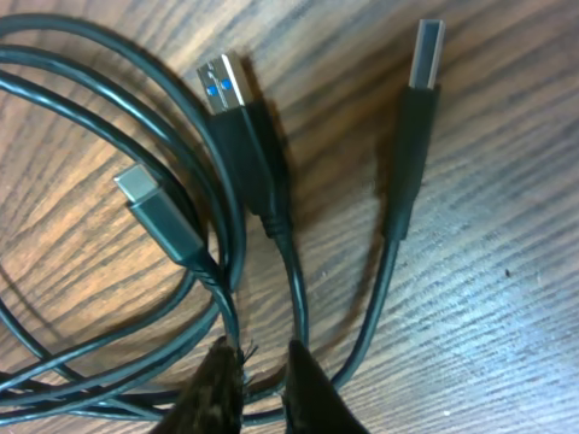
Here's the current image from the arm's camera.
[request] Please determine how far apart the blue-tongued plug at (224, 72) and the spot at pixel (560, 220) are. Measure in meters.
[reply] 0.090
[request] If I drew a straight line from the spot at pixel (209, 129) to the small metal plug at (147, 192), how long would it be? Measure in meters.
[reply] 0.027
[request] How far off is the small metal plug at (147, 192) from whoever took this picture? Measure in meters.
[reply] 0.091
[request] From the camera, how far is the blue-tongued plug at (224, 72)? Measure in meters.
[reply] 0.096
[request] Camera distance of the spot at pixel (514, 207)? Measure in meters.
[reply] 0.100
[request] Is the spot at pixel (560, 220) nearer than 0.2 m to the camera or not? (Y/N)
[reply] Y
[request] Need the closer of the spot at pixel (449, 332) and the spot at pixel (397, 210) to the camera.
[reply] spot at pixel (397, 210)
